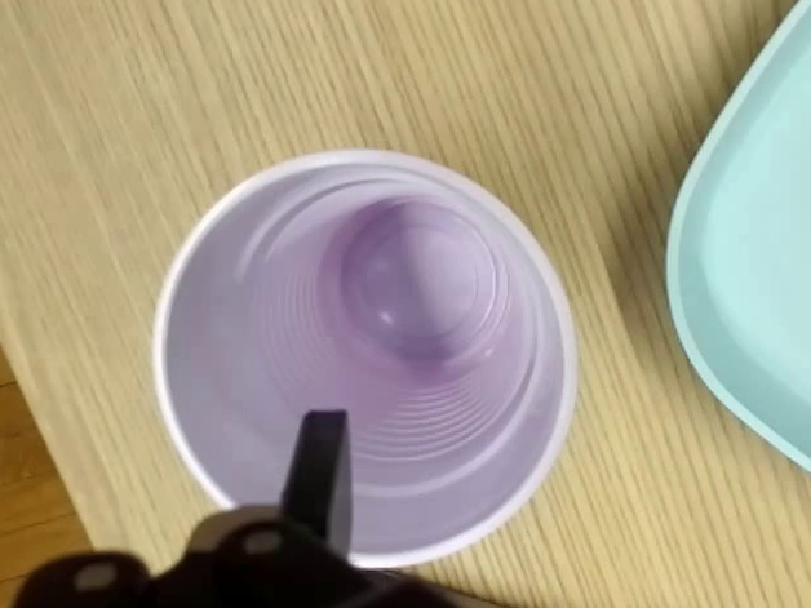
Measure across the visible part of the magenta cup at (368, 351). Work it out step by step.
Physical size ≈ 9.4 cm
Edges: (172, 268), (563, 434)
Apparent size = √((563 − 172)² + (434 − 268)²) = 425 px
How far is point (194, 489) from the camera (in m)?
0.350
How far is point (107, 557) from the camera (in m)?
0.112
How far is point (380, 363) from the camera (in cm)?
31.6
